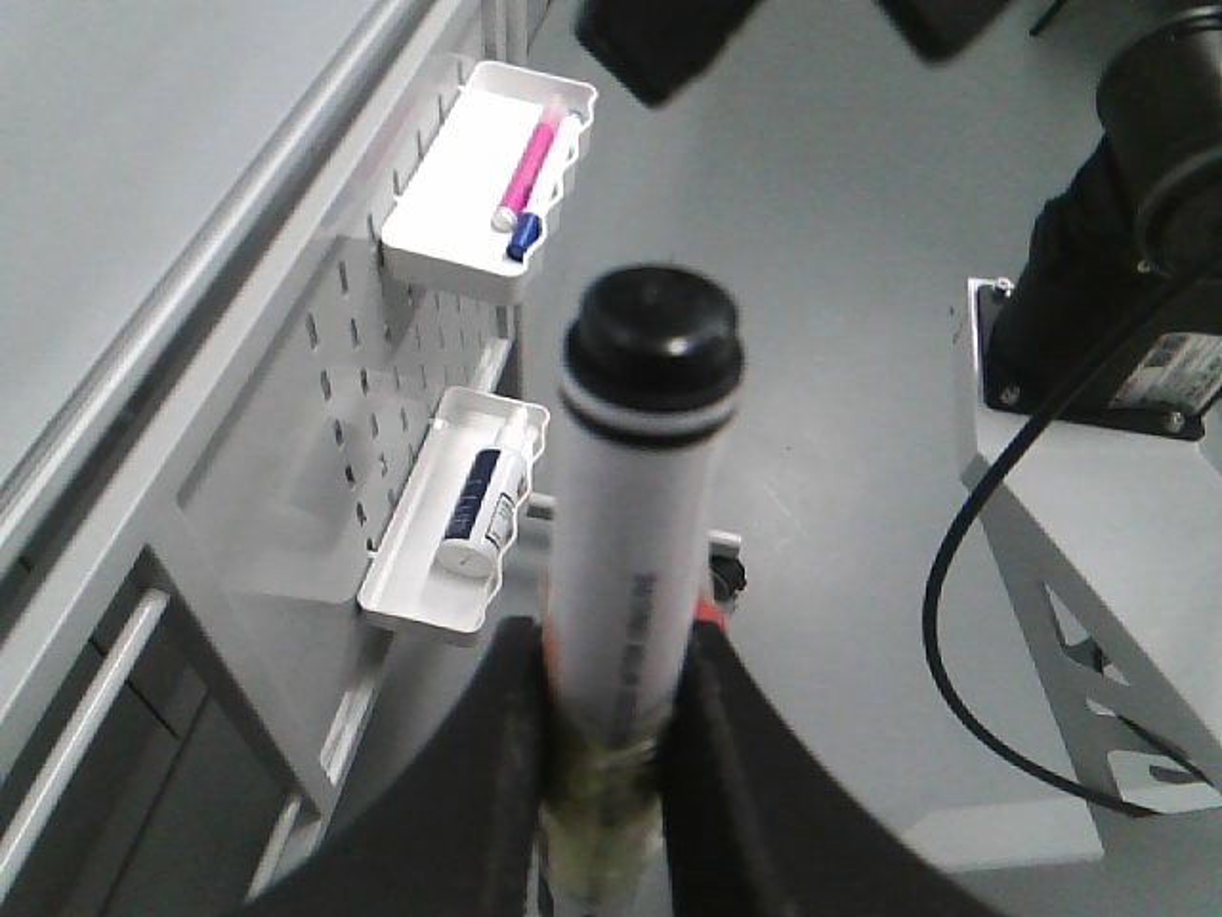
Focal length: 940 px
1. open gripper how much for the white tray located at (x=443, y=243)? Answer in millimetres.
Something like 92 millimetres.
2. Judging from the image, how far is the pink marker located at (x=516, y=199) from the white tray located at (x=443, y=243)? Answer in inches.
Looks like 2.4 inches.
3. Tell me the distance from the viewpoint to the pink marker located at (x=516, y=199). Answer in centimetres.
58.3 centimetres.
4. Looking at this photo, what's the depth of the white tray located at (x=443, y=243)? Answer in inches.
Roughly 21.6 inches.
